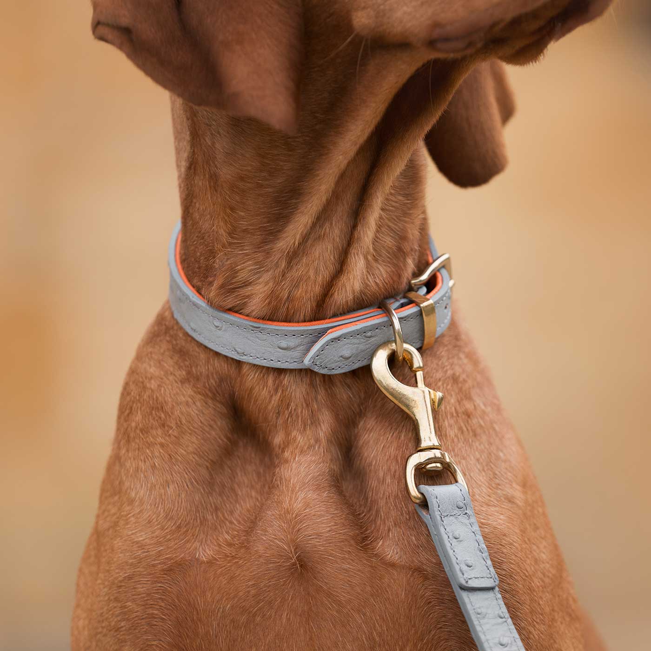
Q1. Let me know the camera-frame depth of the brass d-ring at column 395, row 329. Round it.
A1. 61 centimeters

